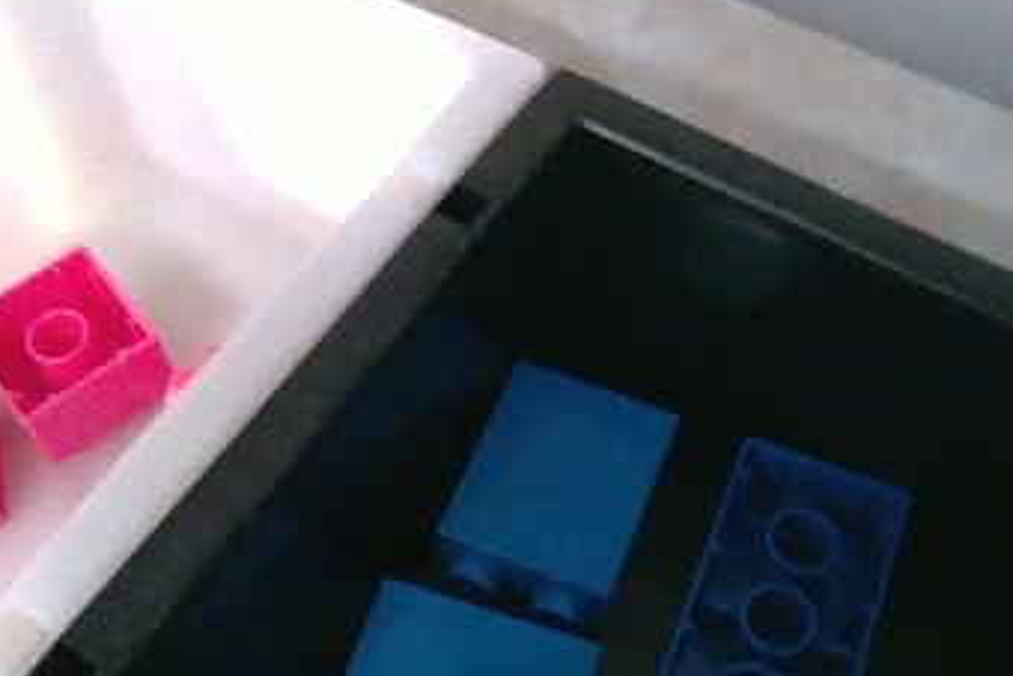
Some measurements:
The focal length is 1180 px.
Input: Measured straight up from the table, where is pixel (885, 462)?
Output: ~1.4 in
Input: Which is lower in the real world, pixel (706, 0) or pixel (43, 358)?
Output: Pixel (706, 0)
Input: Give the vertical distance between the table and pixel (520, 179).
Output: ~3.2 in
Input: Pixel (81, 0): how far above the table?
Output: ~2.3 in
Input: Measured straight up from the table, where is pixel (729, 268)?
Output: ~2.5 in
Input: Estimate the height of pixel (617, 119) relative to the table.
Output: ~3.1 in
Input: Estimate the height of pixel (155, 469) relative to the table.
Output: ~3.1 in
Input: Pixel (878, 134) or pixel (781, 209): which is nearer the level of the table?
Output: Pixel (878, 134)
